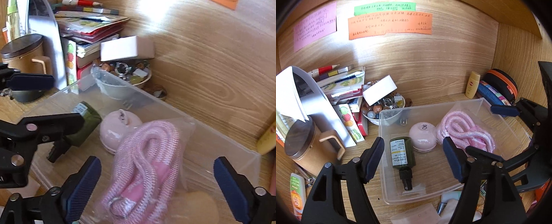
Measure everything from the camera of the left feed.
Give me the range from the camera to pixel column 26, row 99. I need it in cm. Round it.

26 cm

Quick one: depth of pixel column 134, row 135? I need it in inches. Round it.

6 in

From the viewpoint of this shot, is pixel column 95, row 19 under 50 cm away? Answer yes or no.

yes

